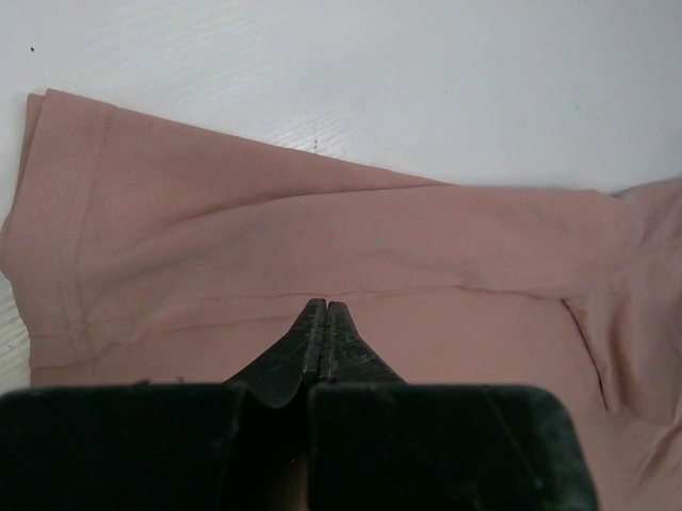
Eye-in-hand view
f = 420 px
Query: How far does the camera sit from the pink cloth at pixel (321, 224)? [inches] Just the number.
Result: 9.5
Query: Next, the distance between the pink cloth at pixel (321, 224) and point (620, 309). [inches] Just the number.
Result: 12.0
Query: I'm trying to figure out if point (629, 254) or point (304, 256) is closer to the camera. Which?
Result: point (304, 256)
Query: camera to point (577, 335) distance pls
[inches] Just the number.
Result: 14.2
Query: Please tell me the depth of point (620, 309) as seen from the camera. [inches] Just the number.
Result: 14.8
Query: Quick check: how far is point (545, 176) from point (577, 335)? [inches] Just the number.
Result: 5.6
